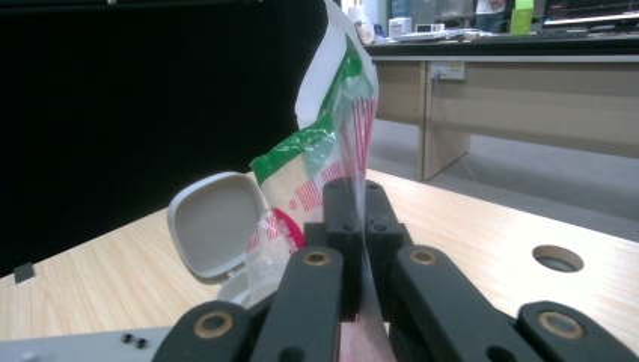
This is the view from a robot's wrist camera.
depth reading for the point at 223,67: 97 cm
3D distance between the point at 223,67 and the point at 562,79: 128 cm
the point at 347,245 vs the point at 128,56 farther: The point at 128,56
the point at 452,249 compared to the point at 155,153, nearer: The point at 452,249
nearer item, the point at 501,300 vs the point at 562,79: The point at 501,300
